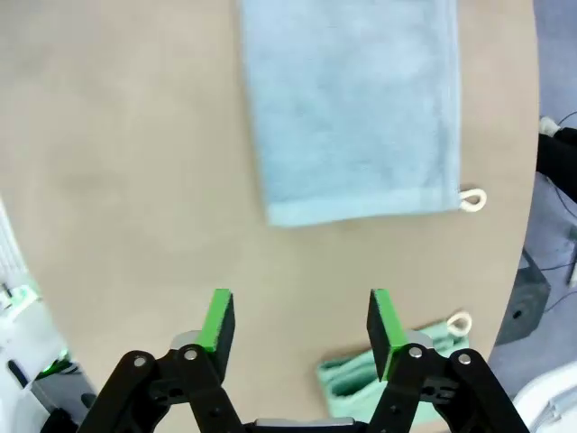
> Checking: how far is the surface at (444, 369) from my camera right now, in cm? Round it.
about 9 centimeters
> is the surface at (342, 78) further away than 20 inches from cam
no
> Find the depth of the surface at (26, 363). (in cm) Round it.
about 41 centimeters
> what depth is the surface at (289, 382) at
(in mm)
about 375 millimeters
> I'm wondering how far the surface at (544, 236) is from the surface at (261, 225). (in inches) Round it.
about 62 inches
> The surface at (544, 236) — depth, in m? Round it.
about 1.24 meters
